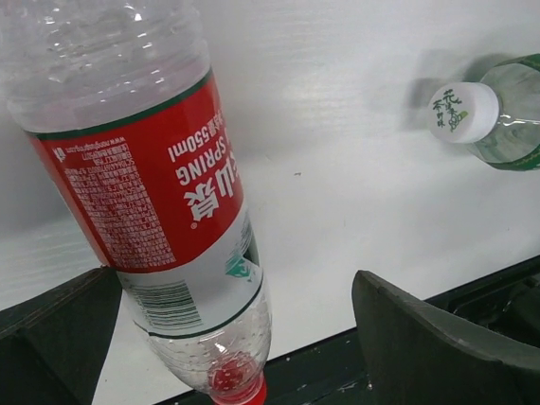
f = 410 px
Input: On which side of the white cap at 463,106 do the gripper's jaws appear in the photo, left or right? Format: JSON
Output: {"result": "left"}
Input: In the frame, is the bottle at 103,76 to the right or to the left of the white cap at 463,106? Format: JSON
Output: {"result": "left"}
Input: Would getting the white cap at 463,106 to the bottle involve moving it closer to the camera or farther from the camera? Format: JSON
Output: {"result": "closer"}
